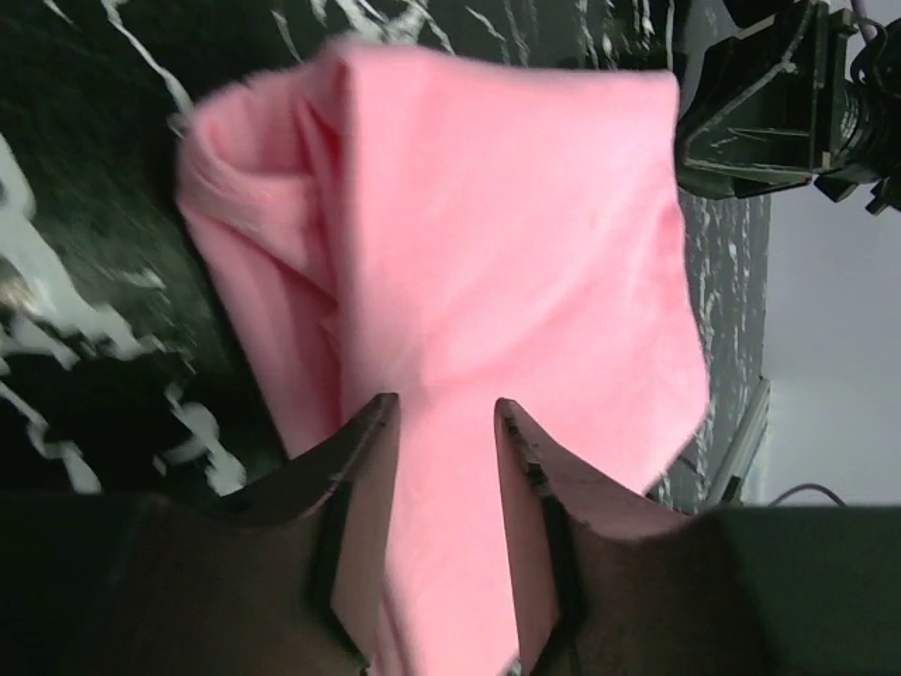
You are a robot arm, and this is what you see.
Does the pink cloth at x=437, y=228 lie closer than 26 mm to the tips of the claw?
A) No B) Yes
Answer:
A) No
